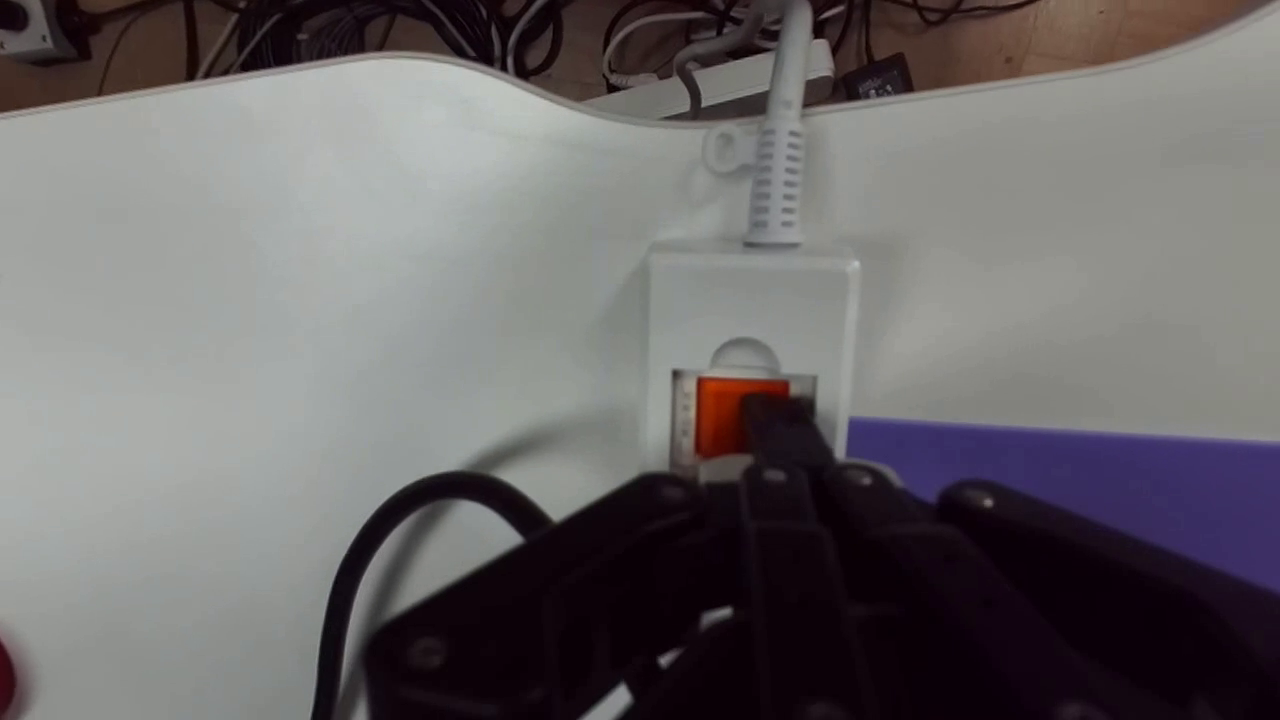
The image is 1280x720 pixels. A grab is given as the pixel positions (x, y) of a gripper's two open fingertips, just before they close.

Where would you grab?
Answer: [[364, 464], [440, 540]]

